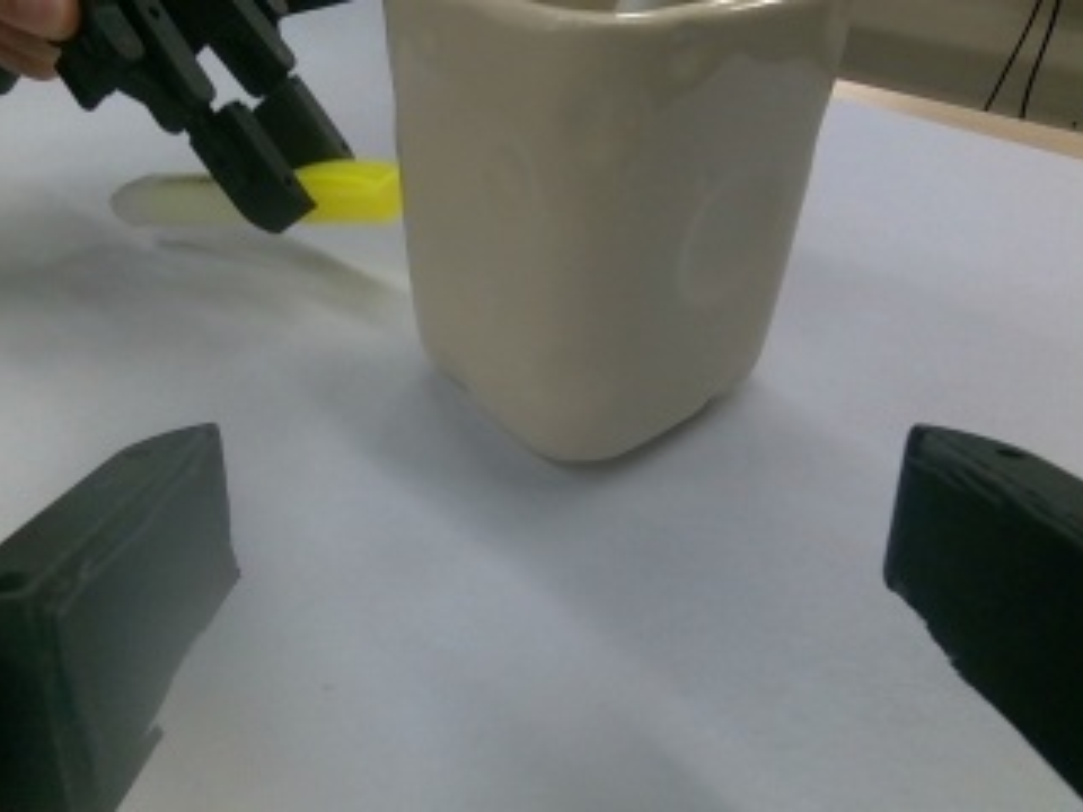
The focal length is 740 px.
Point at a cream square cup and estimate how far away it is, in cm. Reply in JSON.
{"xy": [607, 120], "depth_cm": 12.7}
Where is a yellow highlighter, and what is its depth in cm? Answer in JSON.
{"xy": [353, 187], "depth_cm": 23.4}
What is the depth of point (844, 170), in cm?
32.6
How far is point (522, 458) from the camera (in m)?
0.195
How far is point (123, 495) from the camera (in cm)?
7.4
